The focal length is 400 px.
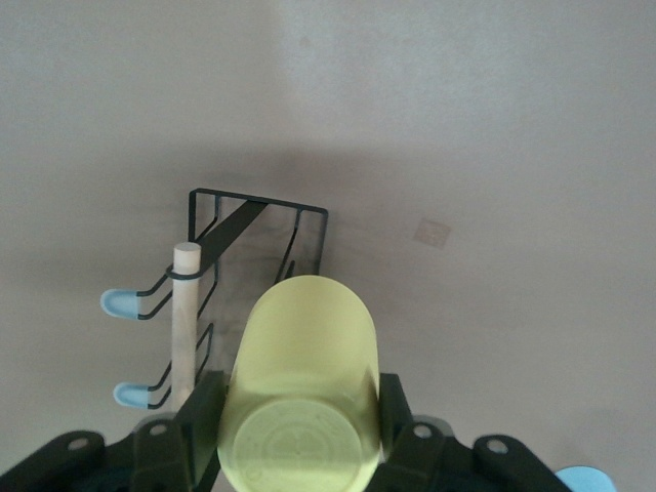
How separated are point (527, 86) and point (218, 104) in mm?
263

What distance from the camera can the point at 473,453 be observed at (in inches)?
4.17

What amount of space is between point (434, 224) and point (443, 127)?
0.087 metres

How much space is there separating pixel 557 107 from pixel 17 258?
0.548 m

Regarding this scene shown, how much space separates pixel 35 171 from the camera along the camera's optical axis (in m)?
0.387

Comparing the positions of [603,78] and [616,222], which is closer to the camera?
[603,78]

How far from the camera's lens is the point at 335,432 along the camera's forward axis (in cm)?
12.6

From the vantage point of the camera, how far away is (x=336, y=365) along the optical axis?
13.8 cm

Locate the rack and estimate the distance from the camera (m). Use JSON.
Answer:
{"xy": [257, 204], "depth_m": 0.370}

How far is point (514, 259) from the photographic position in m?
0.374

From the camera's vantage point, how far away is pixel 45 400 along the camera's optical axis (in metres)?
0.486

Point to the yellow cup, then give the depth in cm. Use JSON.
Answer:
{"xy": [302, 378], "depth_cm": 13.0}

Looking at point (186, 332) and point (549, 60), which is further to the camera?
point (549, 60)

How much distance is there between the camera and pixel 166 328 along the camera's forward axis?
435 millimetres

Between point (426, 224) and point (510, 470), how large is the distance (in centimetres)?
28.9

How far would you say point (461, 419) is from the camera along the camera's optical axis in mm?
440

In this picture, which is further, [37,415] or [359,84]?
[37,415]

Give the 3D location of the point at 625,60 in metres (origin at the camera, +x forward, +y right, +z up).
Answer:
(0.312, 0.234, 0.148)

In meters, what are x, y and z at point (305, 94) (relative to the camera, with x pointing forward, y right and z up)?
(0.342, -0.021, 0.132)
